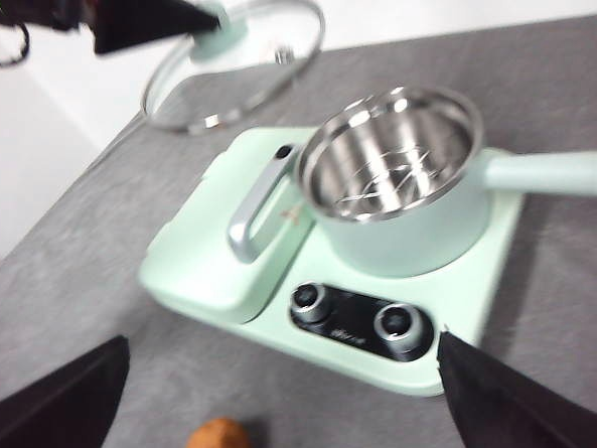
Along the gripper's pointing direction, how far is the fingertip plane from the steamer seen at (x=396, y=181), in mm? Just the number. 297
is the steamer seen at (x=396, y=181) more right than the gripper fingers Yes
